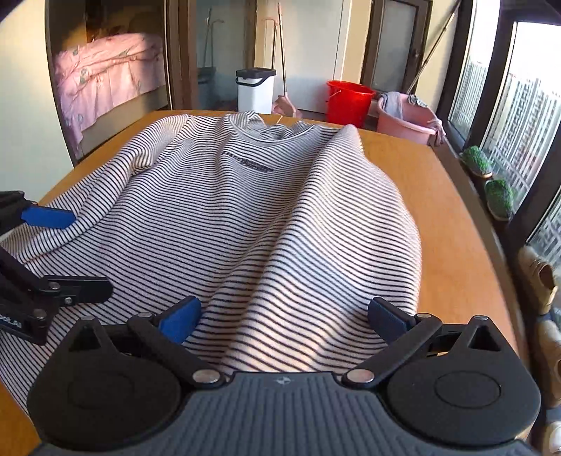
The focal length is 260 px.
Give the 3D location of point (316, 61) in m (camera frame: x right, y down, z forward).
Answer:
(0.240, -1.285, 1.597)

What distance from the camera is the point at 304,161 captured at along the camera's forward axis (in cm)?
22.5

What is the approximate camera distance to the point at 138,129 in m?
0.38

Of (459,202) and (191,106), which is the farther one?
(191,106)

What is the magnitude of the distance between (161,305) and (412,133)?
1.48 meters

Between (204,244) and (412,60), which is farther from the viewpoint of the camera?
(412,60)

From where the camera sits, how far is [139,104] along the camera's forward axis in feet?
4.85

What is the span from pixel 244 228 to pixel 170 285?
63 mm

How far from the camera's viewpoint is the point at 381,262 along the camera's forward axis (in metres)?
0.14

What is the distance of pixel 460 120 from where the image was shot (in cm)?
132.2

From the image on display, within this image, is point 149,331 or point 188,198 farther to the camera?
point 188,198

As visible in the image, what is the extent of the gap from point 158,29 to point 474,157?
6.693 ft

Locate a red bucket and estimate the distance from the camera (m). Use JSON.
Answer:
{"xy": [347, 102], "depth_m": 1.500}

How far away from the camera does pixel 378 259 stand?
146mm

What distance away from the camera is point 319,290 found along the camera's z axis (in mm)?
124

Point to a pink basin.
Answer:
[410,119]

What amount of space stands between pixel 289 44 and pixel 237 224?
1954 millimetres

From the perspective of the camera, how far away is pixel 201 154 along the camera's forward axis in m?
0.24

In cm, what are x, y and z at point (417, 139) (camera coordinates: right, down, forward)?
(75.4, -54.9, 125.7)

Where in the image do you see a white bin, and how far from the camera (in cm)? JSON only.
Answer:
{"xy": [255, 89], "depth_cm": 137.6}
